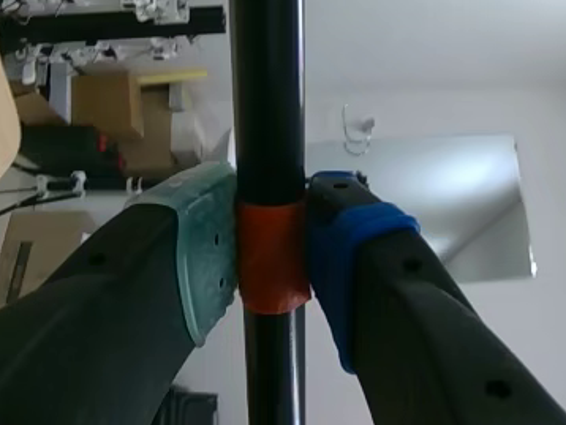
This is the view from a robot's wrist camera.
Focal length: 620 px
**Question:** how far behind the spot at (x=27, y=155), depth-wise, is the spot at (x=321, y=160)? [feet]
**Answer:** 1.4 ft

**Question:** which is deeper the spot at (x=152, y=109) or the spot at (x=473, y=27)
**Answer:** the spot at (x=152, y=109)

**Question:** From where this photo was taken, how far away is the spot at (x=543, y=32)? [feet]
**Answer:** 7.0 ft

